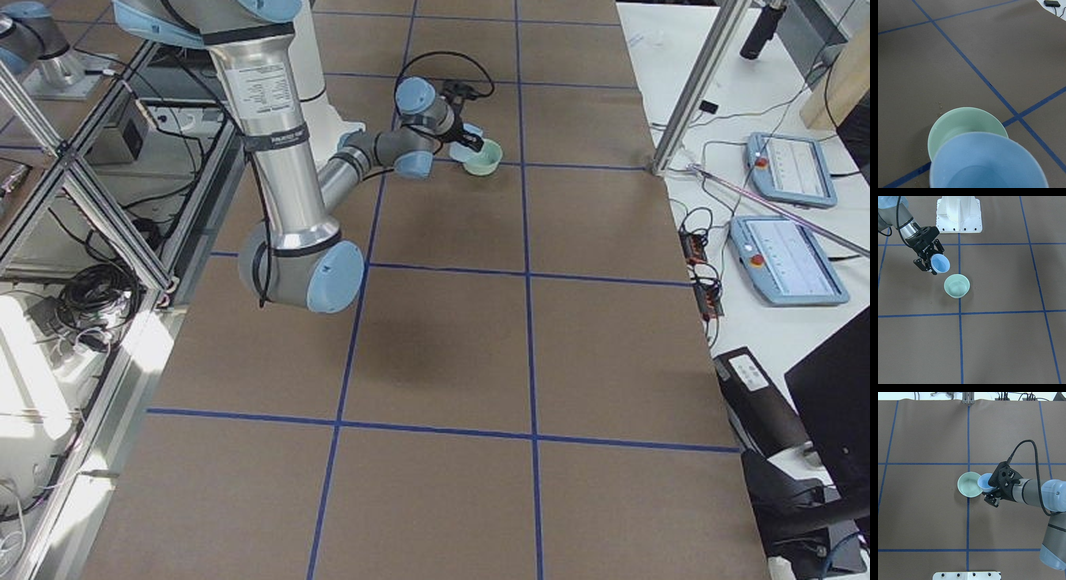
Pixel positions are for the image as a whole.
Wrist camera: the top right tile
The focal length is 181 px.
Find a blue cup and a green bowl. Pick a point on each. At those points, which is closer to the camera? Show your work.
Blue cup: at (987, 157), depth ≈ 18.7 cm
Green bowl: at (956, 125), depth ≈ 31.0 cm
Depths: 18.7 < 31.0
Closer: blue cup
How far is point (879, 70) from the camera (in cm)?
40.7
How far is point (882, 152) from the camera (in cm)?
29.0
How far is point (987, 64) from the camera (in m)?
0.442
